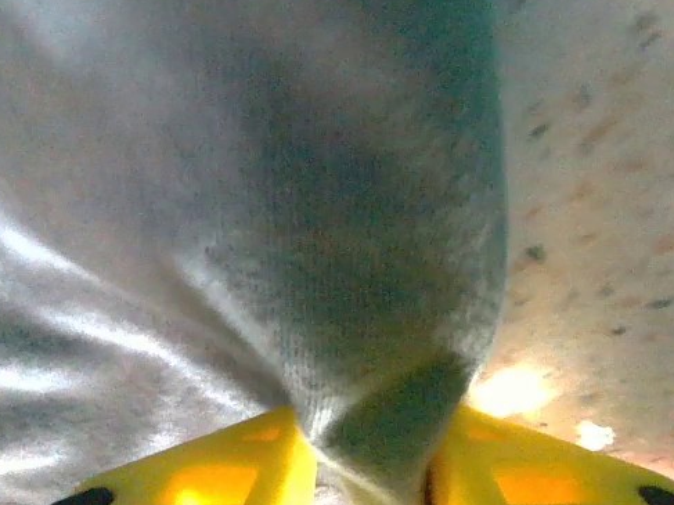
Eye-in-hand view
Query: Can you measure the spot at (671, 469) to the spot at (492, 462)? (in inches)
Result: It's about 1.5 in.
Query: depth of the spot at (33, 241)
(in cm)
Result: 7.8 cm from the camera.
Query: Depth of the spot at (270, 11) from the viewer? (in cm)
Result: That's 5.3 cm.
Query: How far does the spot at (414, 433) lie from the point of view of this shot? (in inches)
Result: About 3.0 in.
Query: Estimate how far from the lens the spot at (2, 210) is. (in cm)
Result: Around 7.6 cm.
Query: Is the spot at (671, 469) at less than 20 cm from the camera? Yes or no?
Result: Yes
